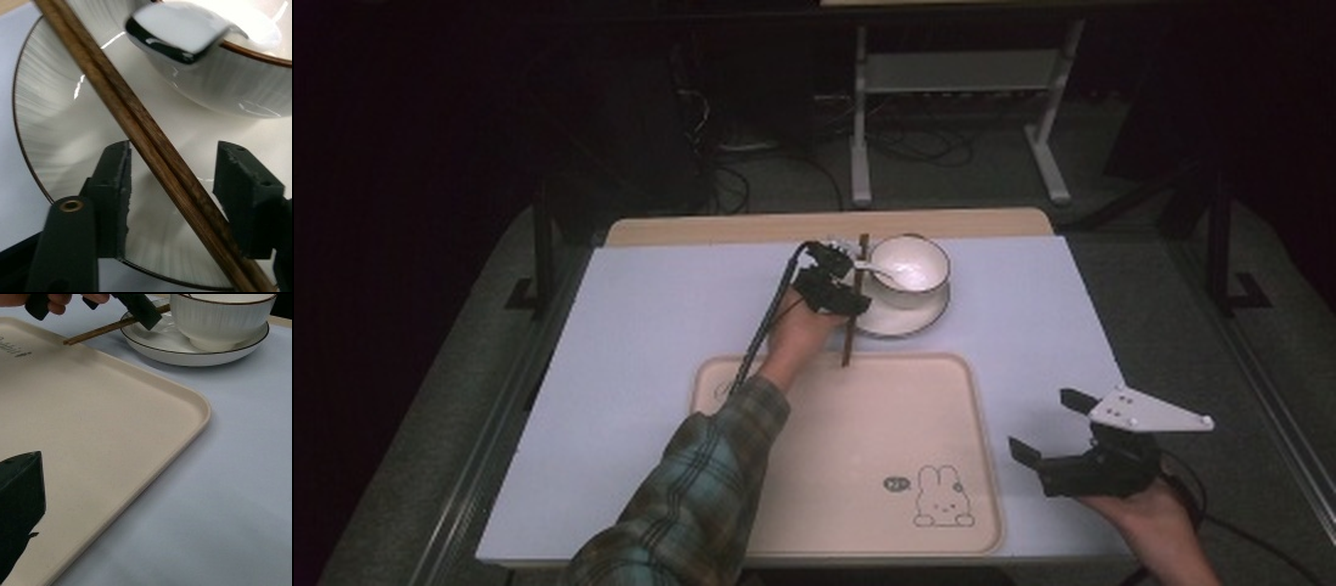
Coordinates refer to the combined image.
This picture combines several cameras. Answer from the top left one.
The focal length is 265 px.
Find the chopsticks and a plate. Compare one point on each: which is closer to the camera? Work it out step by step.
Chopsticks: pixel (149, 134), depth ≈ 9.7 cm
Plate: pixel (63, 116), depth ≈ 13.2 cm
Depths: 9.7 < 13.2
Closer: chopsticks
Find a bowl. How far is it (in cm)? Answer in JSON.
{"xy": [282, 73], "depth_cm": 7.7}
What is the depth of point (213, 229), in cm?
8.5
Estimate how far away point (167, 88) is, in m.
0.153
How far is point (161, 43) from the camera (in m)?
0.050
